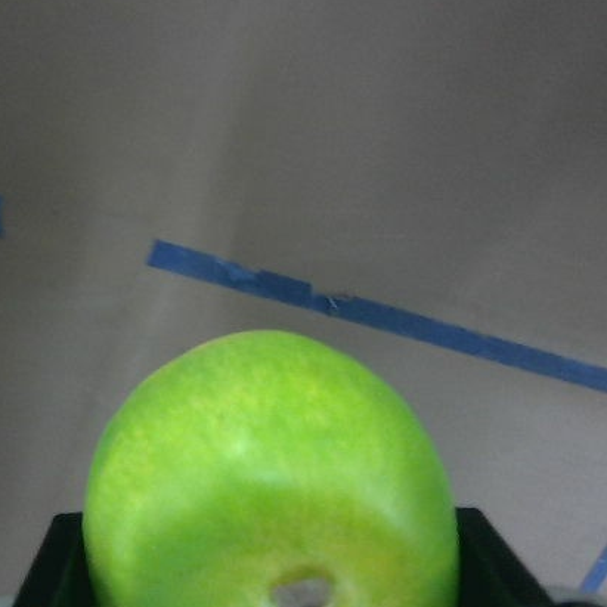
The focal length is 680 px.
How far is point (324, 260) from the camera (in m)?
0.24
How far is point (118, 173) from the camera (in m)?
0.22
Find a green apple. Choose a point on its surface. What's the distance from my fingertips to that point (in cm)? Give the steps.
Where the fingertips would meet: at (263, 534), depth ~ 16.0 cm
Green apple: at (271, 501), depth ~ 12.6 cm
Forward = object depth - fingertip depth = 12.6 - 16.0 = -3.4 cm
Right of the fingertips ~ -0.1 cm
Down from the fingertips ~ -1.8 cm
Total distance = sqrt(forward**2 + right**2 + down**2) = sqrt((-3.4)**2 + (-0.1)**2 + (-1.8)**2) = 3.8 cm
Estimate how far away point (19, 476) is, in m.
0.26
